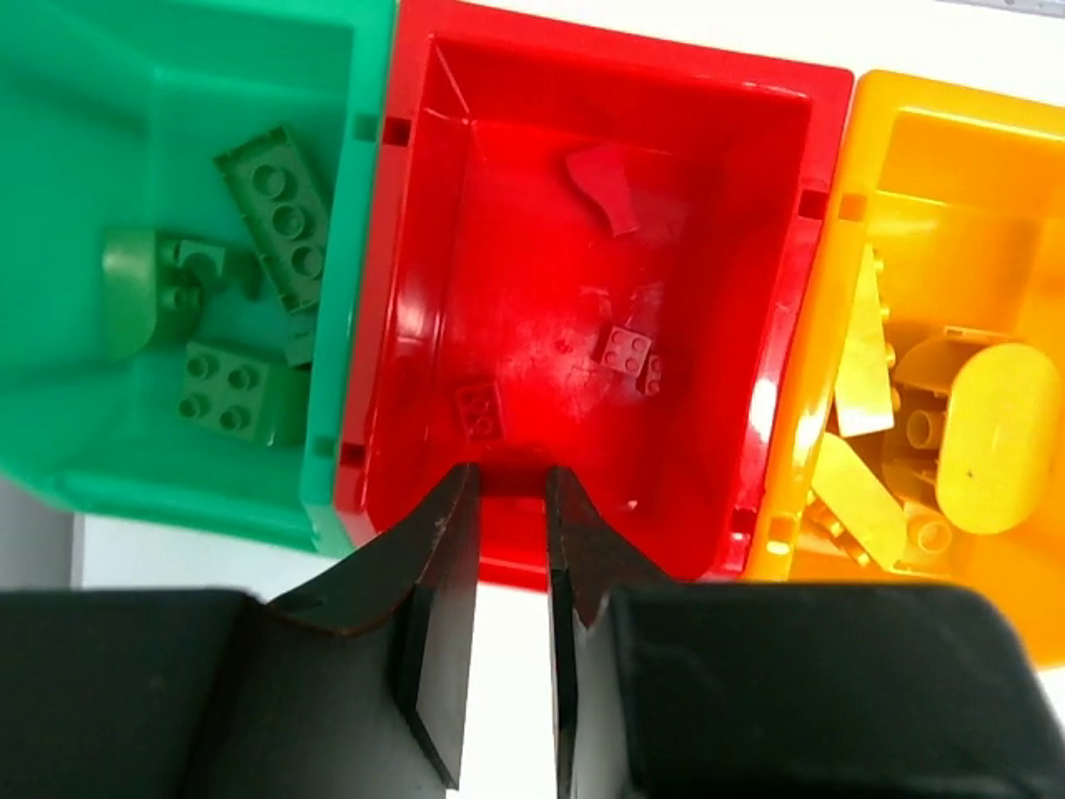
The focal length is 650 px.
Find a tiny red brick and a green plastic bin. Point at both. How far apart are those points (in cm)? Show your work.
Tiny red brick: at (626, 348), depth ≈ 24.6 cm
Green plastic bin: at (123, 92), depth ≈ 22.6 cm
Difference across the image ≈ 19.9 cm
Depth difference = 24.6 − 22.6 = 2.0 cm
Total distance = √(difference across the image² + depth difference²) = √(19.9² + 2.0²) = 20.0 cm
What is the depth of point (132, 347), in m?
0.228
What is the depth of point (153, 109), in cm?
24.0
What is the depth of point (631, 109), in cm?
19.8
